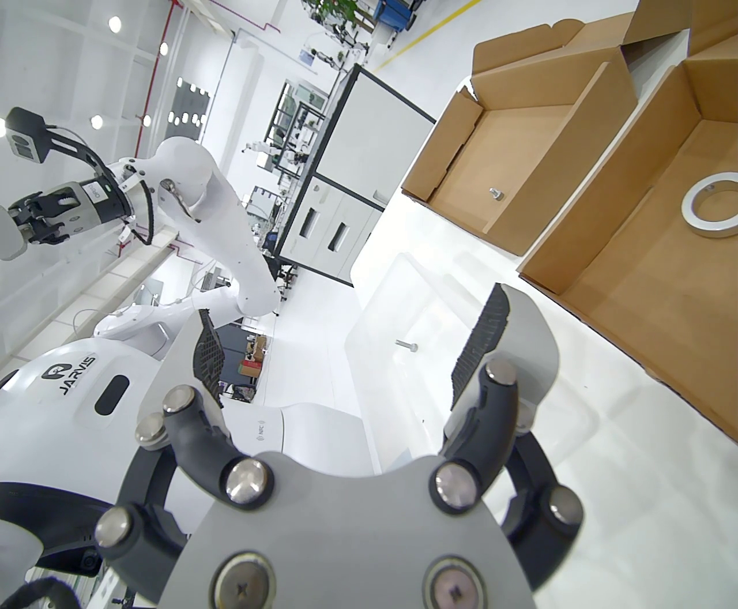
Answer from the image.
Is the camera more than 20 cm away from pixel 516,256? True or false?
true
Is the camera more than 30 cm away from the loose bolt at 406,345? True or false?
true
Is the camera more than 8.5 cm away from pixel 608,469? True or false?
true
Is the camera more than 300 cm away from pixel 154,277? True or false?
true
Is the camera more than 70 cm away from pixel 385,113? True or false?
true
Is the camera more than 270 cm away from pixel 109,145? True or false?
true
